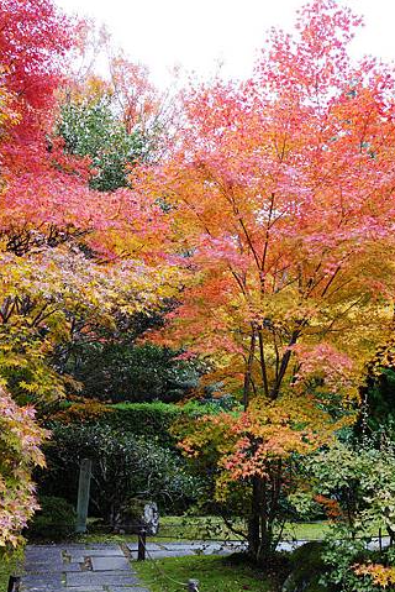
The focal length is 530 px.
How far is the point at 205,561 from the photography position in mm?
7145

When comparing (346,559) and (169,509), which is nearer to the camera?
(346,559)

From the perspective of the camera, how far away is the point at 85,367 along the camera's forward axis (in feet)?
34.0

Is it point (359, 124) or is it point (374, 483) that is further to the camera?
point (359, 124)

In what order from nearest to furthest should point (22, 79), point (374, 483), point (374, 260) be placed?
1. point (374, 483)
2. point (374, 260)
3. point (22, 79)

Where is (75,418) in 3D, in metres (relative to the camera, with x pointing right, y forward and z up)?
(-2.43, 10.69, -2.45)

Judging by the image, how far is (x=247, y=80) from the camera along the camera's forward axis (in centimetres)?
578

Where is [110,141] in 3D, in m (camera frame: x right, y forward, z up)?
(-2.03, 12.64, 3.61)

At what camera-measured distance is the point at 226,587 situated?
5.93m

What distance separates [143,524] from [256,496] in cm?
349

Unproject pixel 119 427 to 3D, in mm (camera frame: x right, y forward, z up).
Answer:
(-1690, 11512, -2828)

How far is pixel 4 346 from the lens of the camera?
5706 mm

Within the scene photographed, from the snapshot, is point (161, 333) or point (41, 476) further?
point (41, 476)

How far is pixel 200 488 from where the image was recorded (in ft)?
23.6

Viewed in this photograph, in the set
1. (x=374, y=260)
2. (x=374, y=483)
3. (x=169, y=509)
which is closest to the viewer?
(x=374, y=483)

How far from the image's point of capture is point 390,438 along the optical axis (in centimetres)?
558

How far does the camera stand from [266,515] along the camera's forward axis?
6.63 metres

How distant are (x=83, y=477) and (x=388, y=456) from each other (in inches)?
247

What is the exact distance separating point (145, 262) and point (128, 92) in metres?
12.2

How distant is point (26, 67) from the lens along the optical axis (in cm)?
902

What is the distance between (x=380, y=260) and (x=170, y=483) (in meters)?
6.28

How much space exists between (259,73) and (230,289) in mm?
2331

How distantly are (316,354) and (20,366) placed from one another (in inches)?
129
